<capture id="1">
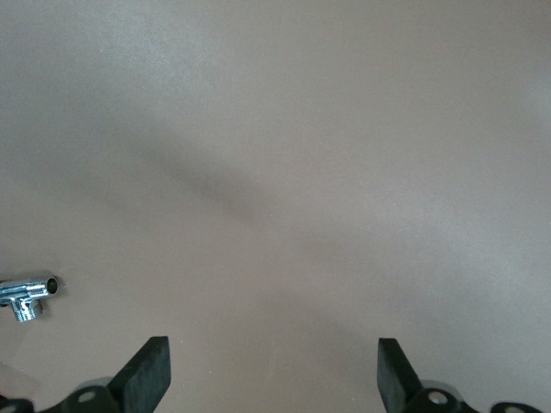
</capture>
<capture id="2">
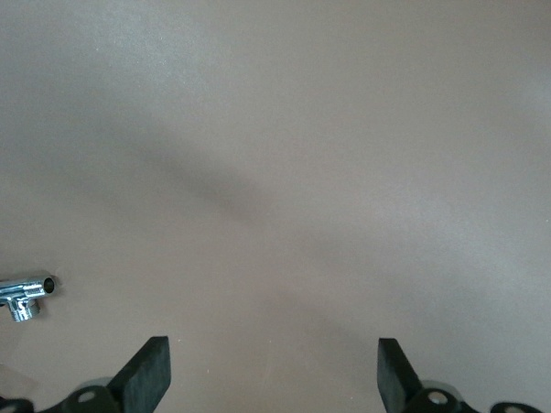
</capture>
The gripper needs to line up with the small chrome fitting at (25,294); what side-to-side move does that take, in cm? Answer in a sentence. Centering the tool tip on the small chrome fitting at (25,294) calls for a sideways translation of 23.0 centimeters left.
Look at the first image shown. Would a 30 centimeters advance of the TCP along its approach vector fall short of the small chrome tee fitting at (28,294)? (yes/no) No
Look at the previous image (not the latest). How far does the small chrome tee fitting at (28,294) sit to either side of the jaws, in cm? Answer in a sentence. The sideways correction needed to align the end effector with the small chrome tee fitting at (28,294) is 22.7 centimeters left.
